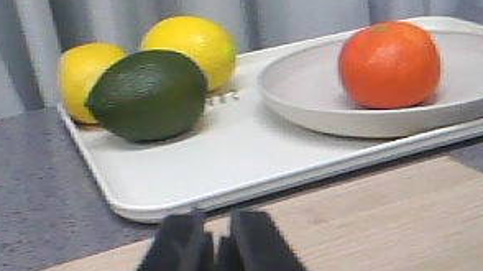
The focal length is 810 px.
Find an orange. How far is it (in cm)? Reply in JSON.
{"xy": [390, 59], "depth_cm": 53.7}
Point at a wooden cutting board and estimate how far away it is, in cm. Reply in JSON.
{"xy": [449, 265], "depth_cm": 35.3}
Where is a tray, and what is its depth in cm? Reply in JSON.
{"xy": [240, 155], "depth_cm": 53.3}
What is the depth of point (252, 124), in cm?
58.5
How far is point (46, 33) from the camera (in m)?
0.686
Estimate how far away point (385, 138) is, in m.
0.530
